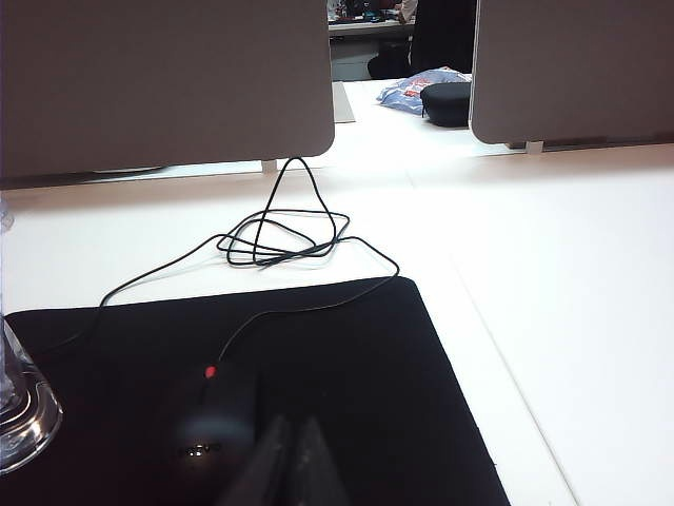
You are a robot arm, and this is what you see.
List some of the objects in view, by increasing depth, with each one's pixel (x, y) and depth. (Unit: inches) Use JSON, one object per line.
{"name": "black computer mouse", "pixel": [204, 433], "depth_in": 10.0}
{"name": "clear glass", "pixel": [31, 413], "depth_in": 10.9}
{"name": "black mouse pad", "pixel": [389, 404], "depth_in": 12.0}
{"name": "black case", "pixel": [444, 104], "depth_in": 34.3}
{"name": "plastic bag", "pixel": [404, 94], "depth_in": 41.7}

